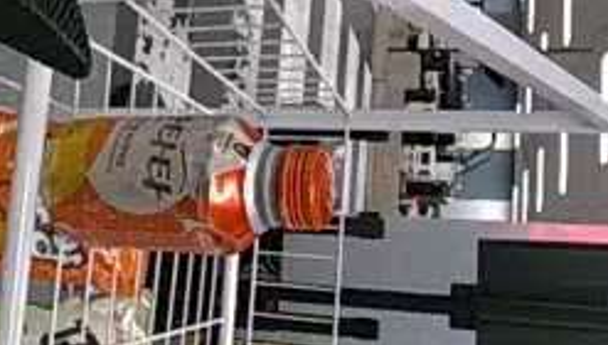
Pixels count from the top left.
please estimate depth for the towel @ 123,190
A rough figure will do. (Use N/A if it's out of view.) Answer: N/A
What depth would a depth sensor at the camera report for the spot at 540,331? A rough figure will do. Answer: 1252 mm.
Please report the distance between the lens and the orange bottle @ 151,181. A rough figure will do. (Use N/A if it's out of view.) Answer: 228 mm.
